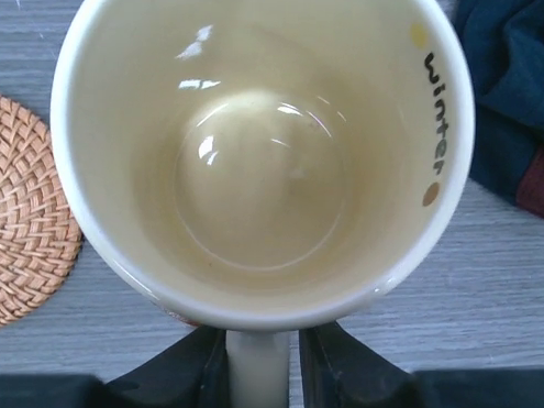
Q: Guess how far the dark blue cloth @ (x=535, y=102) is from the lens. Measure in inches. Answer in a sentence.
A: From the viewpoint of this photo, the dark blue cloth @ (x=535, y=102) is 5.9 in away.
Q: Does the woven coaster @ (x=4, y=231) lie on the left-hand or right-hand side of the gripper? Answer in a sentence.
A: In this image, the woven coaster @ (x=4, y=231) sits on the gripper's left.
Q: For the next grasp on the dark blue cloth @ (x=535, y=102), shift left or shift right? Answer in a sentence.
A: With the gripper as reference, the dark blue cloth @ (x=535, y=102) sits to the right.
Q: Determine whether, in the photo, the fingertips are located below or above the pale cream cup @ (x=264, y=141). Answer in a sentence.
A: In the photo, the fingertips are below the pale cream cup @ (x=264, y=141).
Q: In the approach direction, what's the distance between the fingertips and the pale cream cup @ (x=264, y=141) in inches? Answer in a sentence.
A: The gripper's remaining advance to be level with the pale cream cup @ (x=264, y=141) is 1.4 in.
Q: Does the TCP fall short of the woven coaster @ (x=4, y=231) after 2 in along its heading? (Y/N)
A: N
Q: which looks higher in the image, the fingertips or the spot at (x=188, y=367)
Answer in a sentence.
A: In the image, the fingertips appear higher than the spot at (x=188, y=367).
